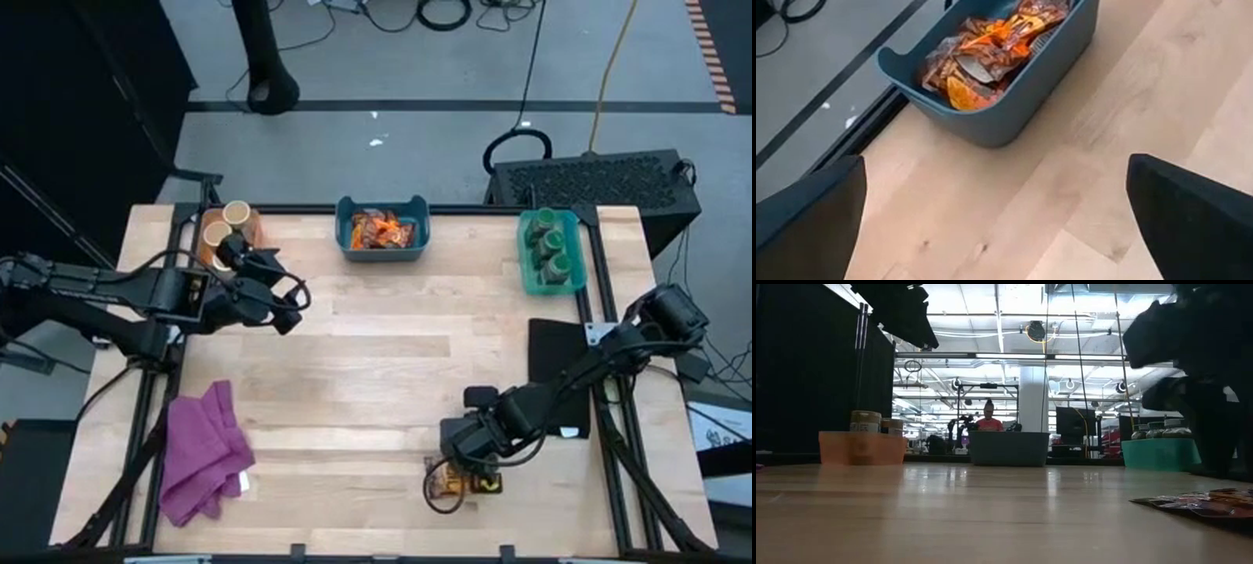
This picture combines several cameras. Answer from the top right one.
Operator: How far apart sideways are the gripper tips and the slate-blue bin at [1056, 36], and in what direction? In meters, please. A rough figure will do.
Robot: 0.07 m to the right, roughly.
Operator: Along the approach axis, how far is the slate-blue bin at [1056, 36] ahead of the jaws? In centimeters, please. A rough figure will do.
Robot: 24 cm in the pointing direction.
